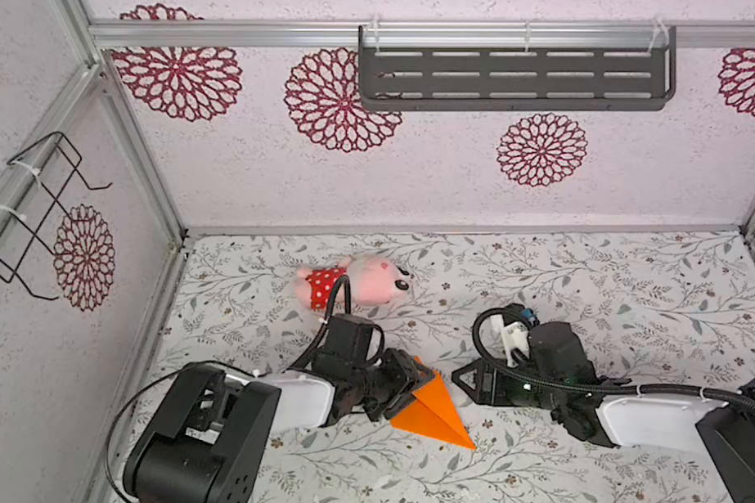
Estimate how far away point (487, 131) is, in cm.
112.4
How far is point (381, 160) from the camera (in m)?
1.156
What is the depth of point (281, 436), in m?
0.955
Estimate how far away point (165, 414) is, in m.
0.533
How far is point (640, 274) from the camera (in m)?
1.173
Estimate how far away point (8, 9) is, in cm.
79.1
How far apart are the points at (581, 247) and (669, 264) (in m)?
0.172
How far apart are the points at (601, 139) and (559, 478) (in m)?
0.614
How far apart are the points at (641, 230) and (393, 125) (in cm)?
55.0
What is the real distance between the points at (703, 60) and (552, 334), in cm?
58.3
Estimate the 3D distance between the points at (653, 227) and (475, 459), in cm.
64.4
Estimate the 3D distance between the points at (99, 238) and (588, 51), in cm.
85.8
